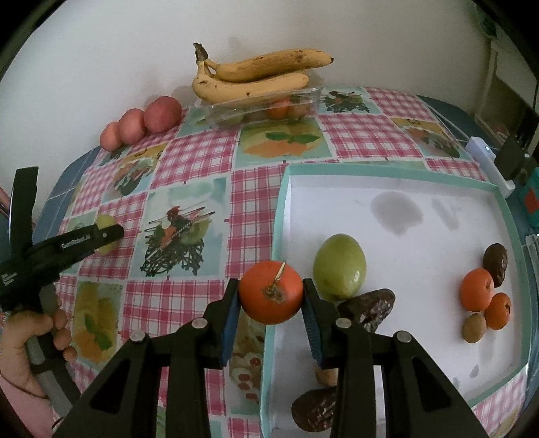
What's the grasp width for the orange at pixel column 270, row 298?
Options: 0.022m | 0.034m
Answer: 0.034m
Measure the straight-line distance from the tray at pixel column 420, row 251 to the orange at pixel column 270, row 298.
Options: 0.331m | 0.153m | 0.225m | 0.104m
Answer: 0.153m
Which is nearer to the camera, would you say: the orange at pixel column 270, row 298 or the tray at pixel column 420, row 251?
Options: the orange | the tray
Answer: the orange
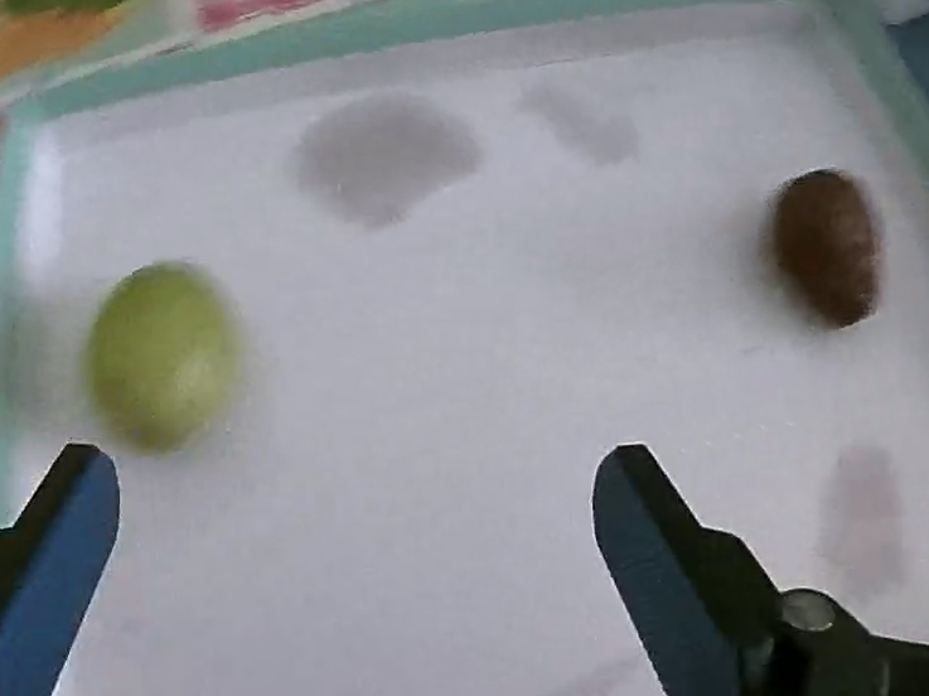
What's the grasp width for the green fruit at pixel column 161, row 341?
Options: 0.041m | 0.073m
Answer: 0.041m
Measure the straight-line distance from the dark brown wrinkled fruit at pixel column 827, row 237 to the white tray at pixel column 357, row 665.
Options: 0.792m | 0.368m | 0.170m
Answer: 0.170m
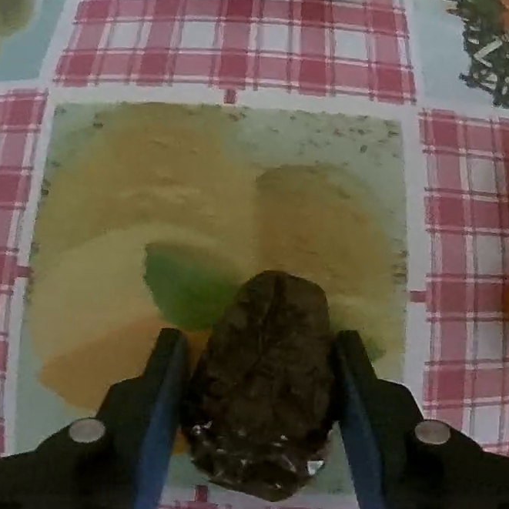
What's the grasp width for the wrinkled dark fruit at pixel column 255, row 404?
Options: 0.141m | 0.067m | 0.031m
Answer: 0.031m
